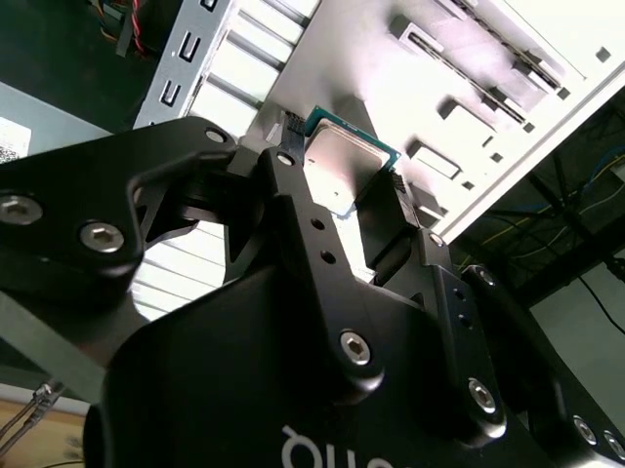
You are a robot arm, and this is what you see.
### Report the point-to-point distance between point 561,308 and the cpu near 341,164.
58.1 in

### Order the cpu near 341,164 and point 270,133 by distance to the camera: which is closest?
the cpu near 341,164

### What depth does the camera see point 270,75 at?
13.1 in

### Give me the depth of point 561,308.
52.0 in

### Need to know the nearer one: point 62,177 or point 549,232.
point 62,177

### If I'm looking through this camera, how far away is point 459,159?
15.3 in

### camera to point 182,280 distance pls
19.0 in

